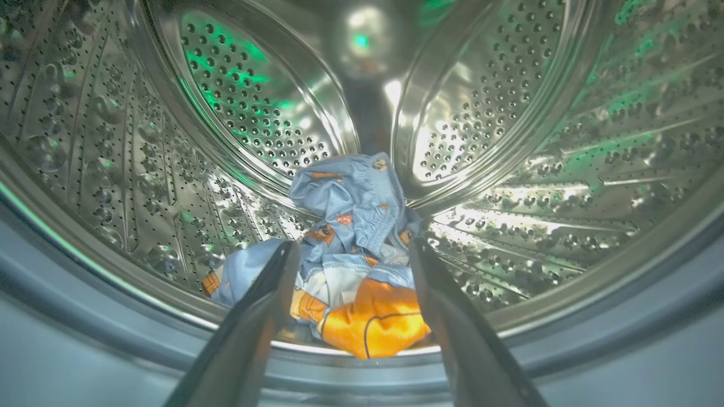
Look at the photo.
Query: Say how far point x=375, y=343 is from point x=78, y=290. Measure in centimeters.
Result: 14.9
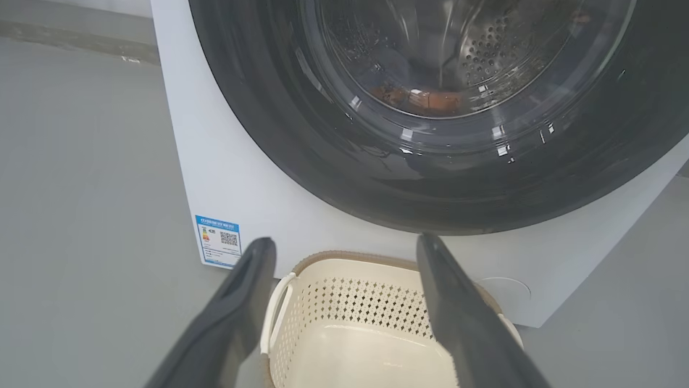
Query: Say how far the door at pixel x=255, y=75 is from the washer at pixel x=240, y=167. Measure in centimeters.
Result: 13.8
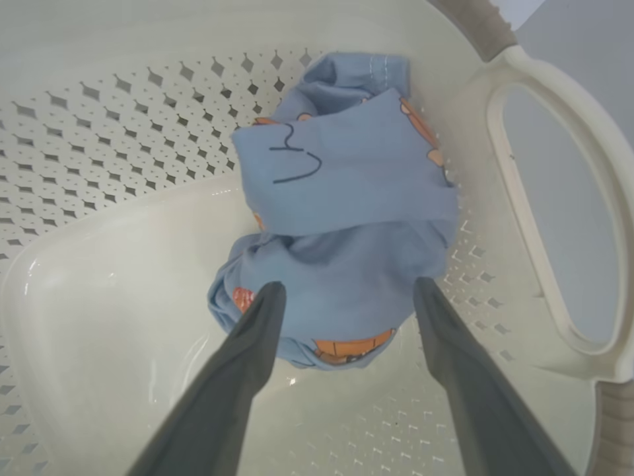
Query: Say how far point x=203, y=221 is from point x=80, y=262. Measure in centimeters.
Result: 7.6
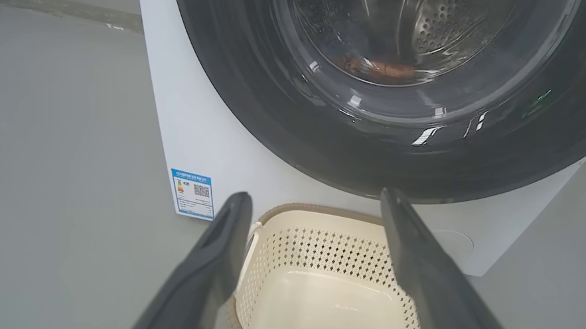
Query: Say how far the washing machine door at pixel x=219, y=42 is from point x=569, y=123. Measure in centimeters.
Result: 38.0
